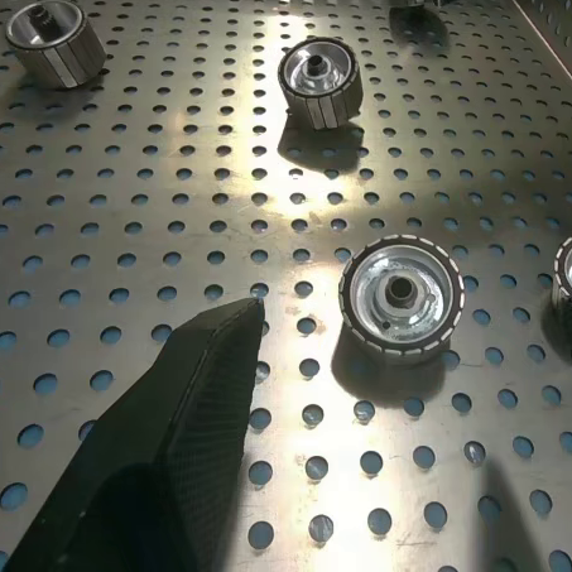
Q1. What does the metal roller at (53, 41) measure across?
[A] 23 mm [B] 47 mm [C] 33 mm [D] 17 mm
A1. C

